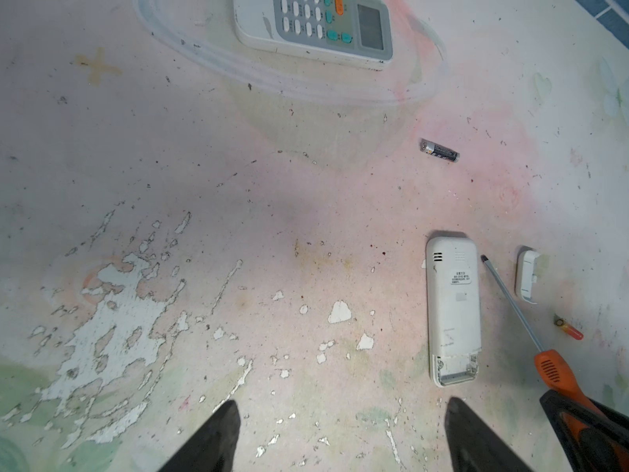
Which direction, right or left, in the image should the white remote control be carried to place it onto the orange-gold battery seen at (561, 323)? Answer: right
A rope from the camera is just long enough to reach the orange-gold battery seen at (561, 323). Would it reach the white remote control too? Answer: yes
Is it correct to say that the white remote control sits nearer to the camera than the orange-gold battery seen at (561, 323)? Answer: yes
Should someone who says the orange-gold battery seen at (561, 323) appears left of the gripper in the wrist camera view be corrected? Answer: yes
